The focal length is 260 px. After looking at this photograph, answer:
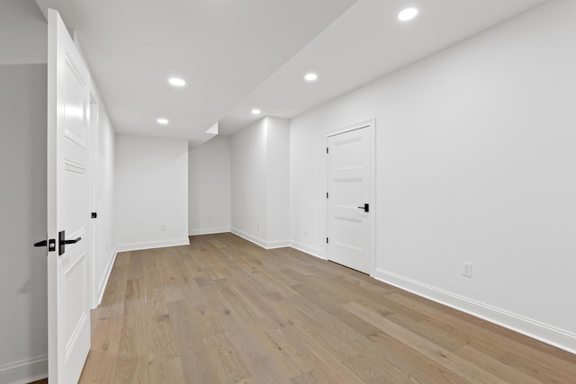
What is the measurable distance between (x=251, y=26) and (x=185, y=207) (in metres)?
4.57

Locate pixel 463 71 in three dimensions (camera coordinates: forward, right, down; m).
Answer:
(2.50, 1.69, -1.16)

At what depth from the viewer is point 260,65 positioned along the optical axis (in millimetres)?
2188

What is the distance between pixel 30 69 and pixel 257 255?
3.64 m

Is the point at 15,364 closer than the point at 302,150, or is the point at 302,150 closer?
the point at 15,364

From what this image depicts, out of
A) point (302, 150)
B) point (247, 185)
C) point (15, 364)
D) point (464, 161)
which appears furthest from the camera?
point (247, 185)

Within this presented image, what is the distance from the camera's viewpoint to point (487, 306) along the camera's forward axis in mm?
2320

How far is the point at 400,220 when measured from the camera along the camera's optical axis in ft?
10.1

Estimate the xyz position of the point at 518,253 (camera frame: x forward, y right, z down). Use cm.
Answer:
(215, 192, 51)

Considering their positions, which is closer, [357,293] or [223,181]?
[357,293]

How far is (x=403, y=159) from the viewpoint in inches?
120

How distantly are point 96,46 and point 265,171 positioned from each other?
3.35m

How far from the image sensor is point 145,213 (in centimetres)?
516

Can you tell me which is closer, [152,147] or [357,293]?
[357,293]

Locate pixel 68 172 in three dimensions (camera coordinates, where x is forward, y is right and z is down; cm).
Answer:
(139, -118, -11)

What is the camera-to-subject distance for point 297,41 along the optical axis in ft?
6.01

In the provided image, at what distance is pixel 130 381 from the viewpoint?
1.60 m

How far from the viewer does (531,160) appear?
6.83 feet

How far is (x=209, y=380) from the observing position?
5.29 ft

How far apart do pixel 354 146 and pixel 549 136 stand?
6.78ft

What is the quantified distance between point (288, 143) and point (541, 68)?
12.3 ft

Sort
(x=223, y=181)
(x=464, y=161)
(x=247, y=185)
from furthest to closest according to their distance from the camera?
(x=223, y=181), (x=247, y=185), (x=464, y=161)

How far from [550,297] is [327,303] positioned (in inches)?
70.1
